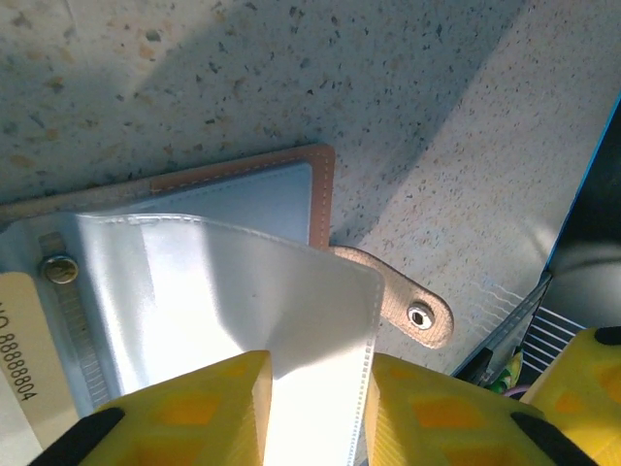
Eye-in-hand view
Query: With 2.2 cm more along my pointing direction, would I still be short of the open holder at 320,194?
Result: yes
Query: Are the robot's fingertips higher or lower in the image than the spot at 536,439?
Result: higher
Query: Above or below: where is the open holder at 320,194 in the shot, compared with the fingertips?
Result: above
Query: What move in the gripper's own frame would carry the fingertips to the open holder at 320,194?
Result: 0.1 cm to the right; 2.6 cm up; 5.4 cm forward
